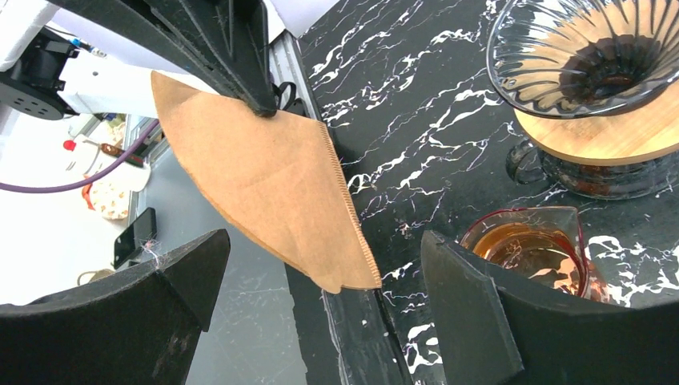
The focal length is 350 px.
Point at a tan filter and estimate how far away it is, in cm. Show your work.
Position in the image: (260, 164)
Endpoints: (153, 89), (361, 232)
Span in pixels = √((361 - 153)² + (232 - 89)²) = 252 px
Real span ≈ 12.1 cm
Distance = focal length · real span / span in pixels = 350 · 12.1 / 252 = 16.8 cm
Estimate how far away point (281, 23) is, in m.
0.69
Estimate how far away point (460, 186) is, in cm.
37.7
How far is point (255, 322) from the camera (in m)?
0.48
